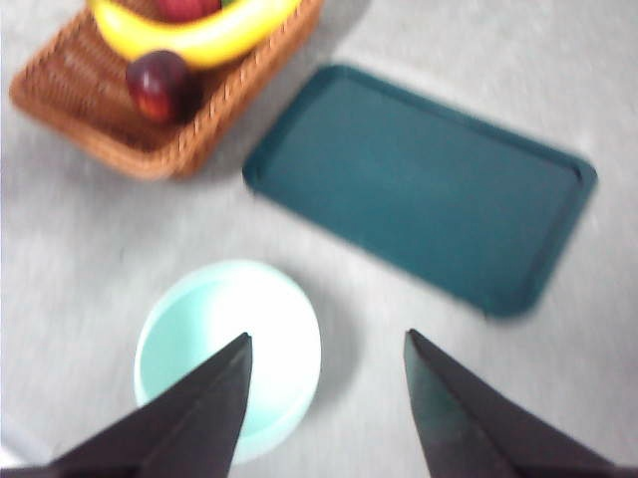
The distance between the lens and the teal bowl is thirty-four centimetres.
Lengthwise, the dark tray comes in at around twenty-seven centimetres.
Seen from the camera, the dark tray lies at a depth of thirty-eight centimetres.
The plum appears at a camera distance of thirty-seven centimetres.
